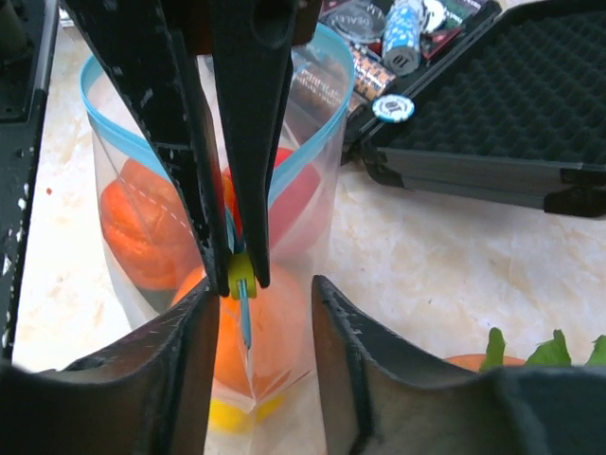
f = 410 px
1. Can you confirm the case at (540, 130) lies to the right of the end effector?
yep
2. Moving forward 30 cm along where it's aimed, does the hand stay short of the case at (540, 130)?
nope
